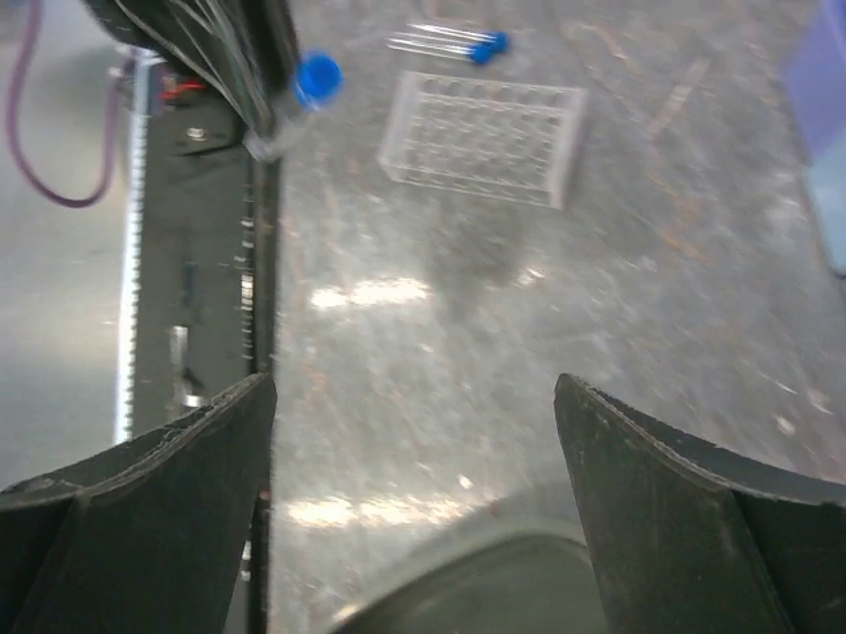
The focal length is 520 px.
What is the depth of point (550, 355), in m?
0.357
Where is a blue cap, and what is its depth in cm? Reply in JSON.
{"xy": [319, 78], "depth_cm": 16.7}
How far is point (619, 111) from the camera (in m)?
0.373
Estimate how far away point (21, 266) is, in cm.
50.2
